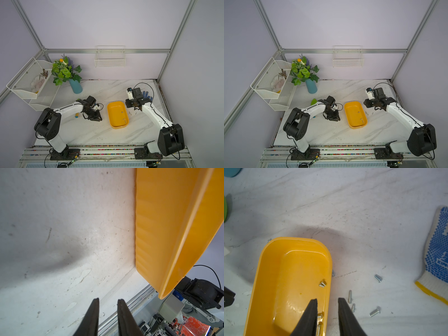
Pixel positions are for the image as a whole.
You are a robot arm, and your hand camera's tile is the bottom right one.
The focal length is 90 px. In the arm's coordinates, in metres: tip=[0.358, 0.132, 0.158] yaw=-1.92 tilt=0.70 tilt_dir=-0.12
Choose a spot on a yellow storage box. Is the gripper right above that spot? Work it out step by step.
Yellow storage box: pixel (288, 284)
Spot straight below the gripper: (338, 285)
Offset right in the picture ≈ -0.134 m
Offset up in the picture ≈ -0.001 m
Picture right, in the arm's axes = (cos(yaw), sin(yaw)) = (cos(-1.92), sin(-1.92)) = (-0.342, -0.940)
Picture up, in the arm's axes = (-sin(yaw), cos(yaw)) = (0.940, -0.342)
Move = offset right · picture right + offset up · picture up = -0.134 · (-0.342, -0.940) + (-0.001) · (0.940, -0.342) = (0.045, 0.126) m
New position = tip + move = (0.358, 0.132) + (0.045, 0.126) = (0.403, 0.258) m
Distance to move = √(0.045² + 0.126²) = 0.134 m
Lined up (within 0.02 m)? 0.134 ≥ 0.02, so no
